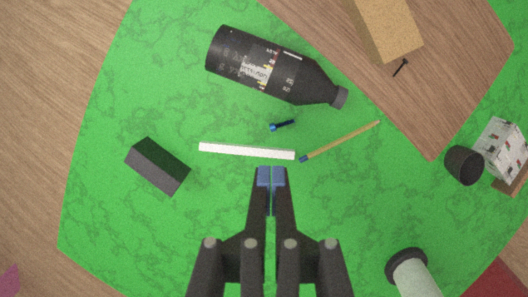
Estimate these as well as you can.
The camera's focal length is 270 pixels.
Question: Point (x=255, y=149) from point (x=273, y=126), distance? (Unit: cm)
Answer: 4.1 cm

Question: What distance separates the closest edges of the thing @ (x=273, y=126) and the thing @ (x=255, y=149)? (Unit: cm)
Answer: 2.4 cm

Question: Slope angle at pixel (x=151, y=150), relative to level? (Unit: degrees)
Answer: 90 degrees

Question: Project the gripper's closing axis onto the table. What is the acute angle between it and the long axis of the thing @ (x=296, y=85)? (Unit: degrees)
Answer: 22 degrees

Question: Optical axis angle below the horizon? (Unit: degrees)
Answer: 72 degrees

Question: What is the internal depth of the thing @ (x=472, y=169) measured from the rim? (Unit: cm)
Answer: 5.1 cm

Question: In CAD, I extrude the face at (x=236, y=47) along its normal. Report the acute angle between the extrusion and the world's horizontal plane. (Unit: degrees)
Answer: 73 degrees

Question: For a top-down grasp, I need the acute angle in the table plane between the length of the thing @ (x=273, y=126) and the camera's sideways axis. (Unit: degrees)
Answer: 19 degrees

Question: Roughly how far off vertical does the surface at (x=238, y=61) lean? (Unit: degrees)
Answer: 79 degrees

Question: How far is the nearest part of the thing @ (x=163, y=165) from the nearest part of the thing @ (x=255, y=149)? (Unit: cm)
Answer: 3.8 cm

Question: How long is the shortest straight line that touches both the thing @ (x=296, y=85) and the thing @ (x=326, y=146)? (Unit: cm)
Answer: 5.1 cm

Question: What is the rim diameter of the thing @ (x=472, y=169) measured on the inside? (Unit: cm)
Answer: 5.5 cm

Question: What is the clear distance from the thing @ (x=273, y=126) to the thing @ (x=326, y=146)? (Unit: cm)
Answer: 5.0 cm

